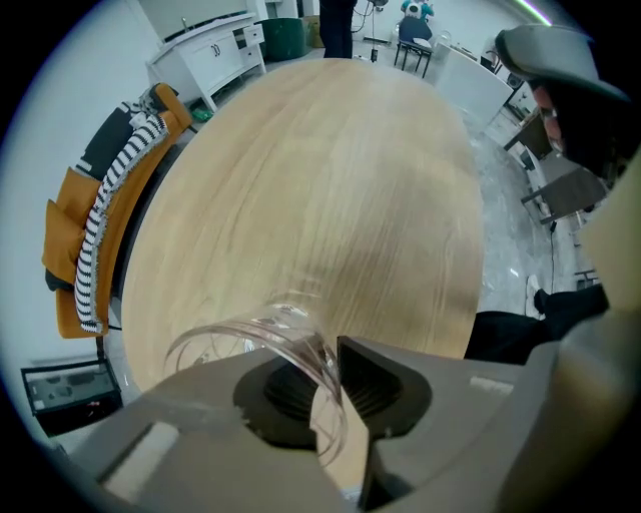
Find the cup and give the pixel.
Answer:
(262,330)

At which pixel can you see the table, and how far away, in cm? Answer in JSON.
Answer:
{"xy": [321, 170], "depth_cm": 14.7}

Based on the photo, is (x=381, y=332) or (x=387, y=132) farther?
(x=387, y=132)

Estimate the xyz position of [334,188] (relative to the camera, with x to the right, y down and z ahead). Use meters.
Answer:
(0.010, -0.073, 0.144)

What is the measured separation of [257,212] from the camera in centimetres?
14.2

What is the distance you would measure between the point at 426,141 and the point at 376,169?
0.105 m

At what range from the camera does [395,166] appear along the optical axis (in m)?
0.146

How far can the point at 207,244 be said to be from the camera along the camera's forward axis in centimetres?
13.9

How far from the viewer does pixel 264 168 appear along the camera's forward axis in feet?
0.491

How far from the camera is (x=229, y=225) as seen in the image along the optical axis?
0.463 ft

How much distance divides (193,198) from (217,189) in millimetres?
39

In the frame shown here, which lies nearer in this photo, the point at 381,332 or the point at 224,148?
the point at 381,332

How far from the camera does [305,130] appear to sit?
0.157m

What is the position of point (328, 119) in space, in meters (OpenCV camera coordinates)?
(0.006, -0.188, 0.158)

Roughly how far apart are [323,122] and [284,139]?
0.184 feet

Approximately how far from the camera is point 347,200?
0.465 feet

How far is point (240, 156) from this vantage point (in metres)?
0.154

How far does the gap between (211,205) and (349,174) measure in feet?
0.516
